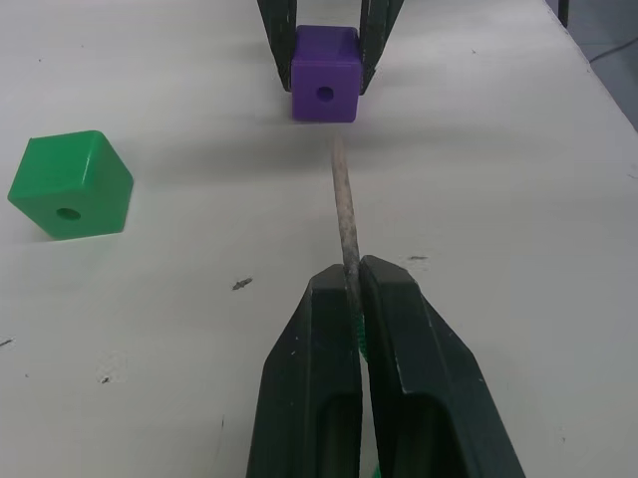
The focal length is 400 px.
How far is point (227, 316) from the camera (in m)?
0.131
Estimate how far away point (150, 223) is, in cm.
15.6
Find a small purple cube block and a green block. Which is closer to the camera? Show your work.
Small purple cube block: pixel (326, 60), depth ≈ 15.8 cm
Green block: pixel (72, 184), depth ≈ 13.4 cm
Depths: 13.4 < 15.8
Closer: green block
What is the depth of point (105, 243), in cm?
15.3
